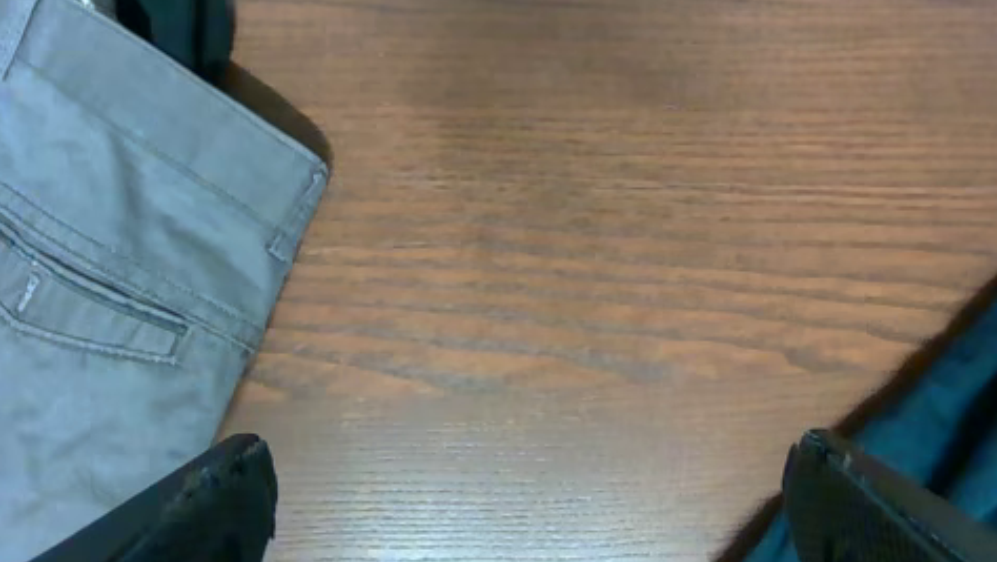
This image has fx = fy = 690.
1. Hey, is the dark garment at column 175, row 13 within 22 inches of your fingertips right now?
yes
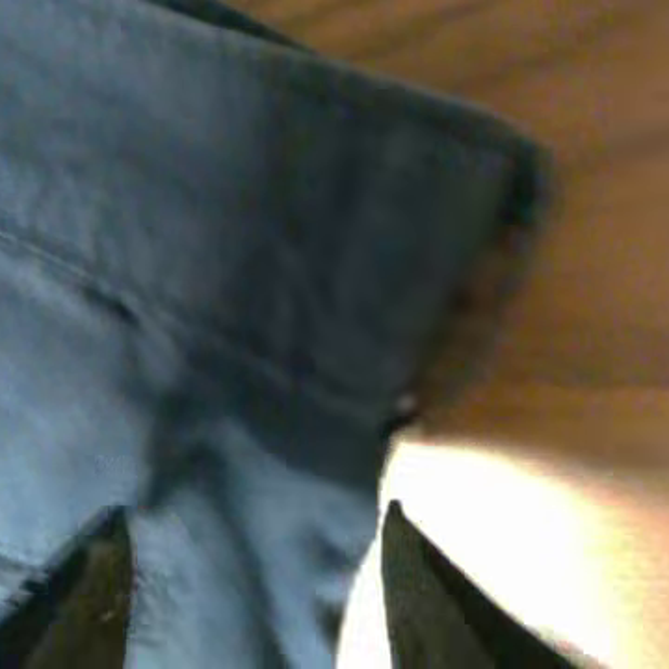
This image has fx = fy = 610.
2. Hey, is the dark garment at column 73, row 238 within 1 inch of your fingertips right now?
no
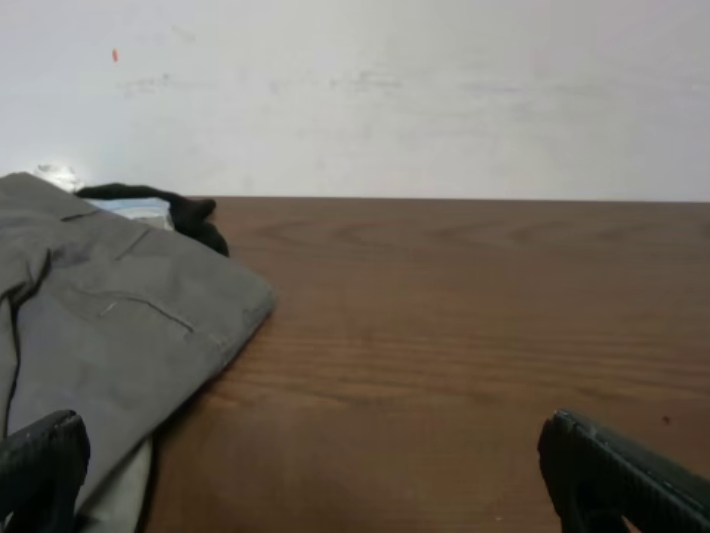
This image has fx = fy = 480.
3. Hey, is the dark garment at column 190, row 227 within 30 inches of your fingertips right now?
yes
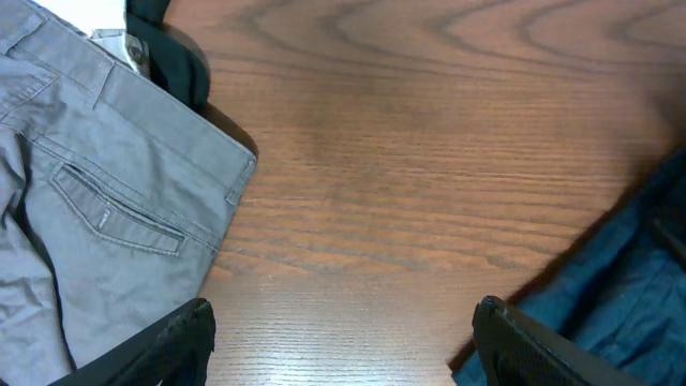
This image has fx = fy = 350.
4. Hey, is the dark garment at column 177, row 69 within 6.9 inches of your fingertips right now?
no
